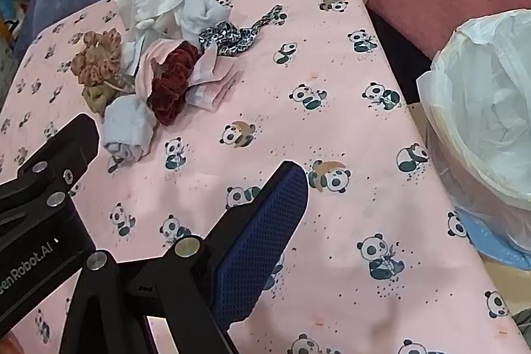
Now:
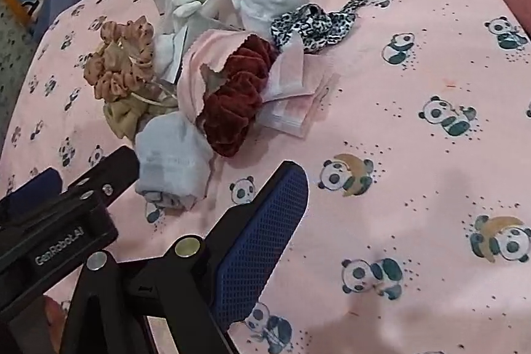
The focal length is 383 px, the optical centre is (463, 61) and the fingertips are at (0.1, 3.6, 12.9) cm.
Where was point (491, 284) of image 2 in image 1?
[318, 206]
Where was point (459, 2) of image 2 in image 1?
[333, 20]
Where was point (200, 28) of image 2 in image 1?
[153, 37]
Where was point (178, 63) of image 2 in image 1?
[137, 61]
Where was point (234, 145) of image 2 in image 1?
[169, 113]
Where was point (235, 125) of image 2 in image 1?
[169, 97]
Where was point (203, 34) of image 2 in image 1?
[154, 41]
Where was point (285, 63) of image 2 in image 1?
[204, 59]
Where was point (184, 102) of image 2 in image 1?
[139, 88]
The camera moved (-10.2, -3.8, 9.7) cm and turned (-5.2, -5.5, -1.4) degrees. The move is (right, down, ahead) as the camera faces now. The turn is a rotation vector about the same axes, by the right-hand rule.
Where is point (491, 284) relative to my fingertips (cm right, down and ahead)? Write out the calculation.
Match in image 1: (318, 206)
Lens distortion: too large to triangulate
Depth by eye ≈ 18.3 cm
Right of the camera ≈ 1.5 cm
Down from the camera ≈ 12.2 cm
Offset = (right, down, depth) − fingertips = (1.5, 12.2, 18.3) − (0.1, 3.6, 12.9) = (1.4, 8.6, 5.4) cm
Would closing now pinch that exact spot? no
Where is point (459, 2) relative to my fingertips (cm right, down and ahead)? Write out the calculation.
Match in image 1: (333, 20)
Lens distortion: too large to triangulate
Depth by eye ≈ 32.7 cm
Right of the camera = (x − centre x) × depth ÷ focal length = (459 − 463) × 32.7 ÷ 383 = -0.3 cm
Down from the camera = (y − centre y) × depth ÷ focal length = (2 − 61) × 32.7 ÷ 383 = -5.0 cm
Offset = (right, down, depth) − fingertips = (-0.3, -5.0, 32.7) − (0.1, 3.6, 12.9) = (-0.4, -8.6, 19.8) cm
Would closing now pinch that exact spot? no
